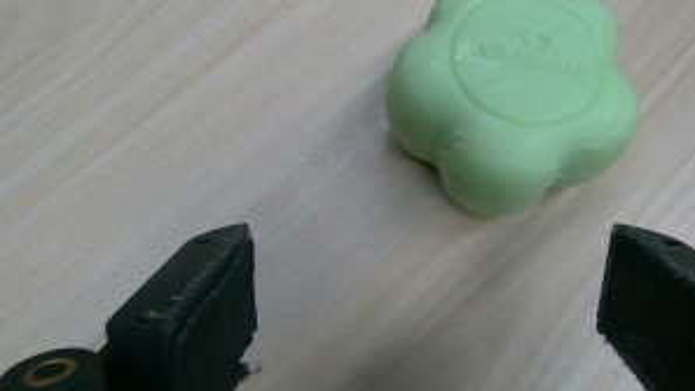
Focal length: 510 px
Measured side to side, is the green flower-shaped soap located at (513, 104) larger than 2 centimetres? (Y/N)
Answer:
Y
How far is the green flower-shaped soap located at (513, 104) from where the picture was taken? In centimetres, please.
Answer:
It's 12.2 centimetres away.
